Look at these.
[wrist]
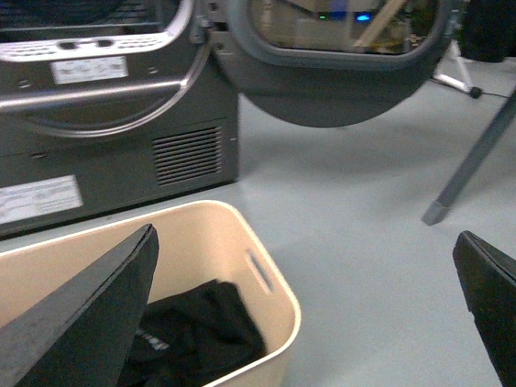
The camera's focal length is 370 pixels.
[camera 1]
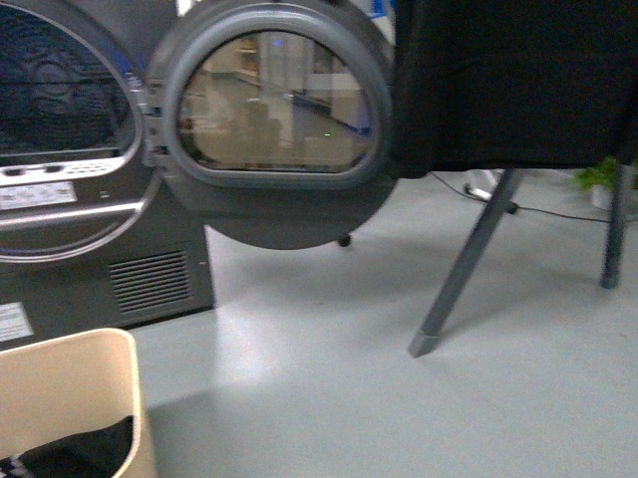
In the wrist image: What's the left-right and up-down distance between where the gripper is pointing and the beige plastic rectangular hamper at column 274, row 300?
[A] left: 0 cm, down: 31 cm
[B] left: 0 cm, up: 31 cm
A
